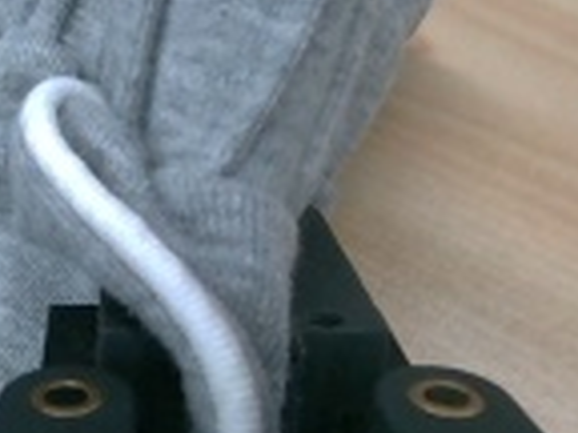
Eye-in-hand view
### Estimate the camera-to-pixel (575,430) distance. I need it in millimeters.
125

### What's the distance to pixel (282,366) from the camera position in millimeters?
84

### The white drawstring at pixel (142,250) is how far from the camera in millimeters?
86

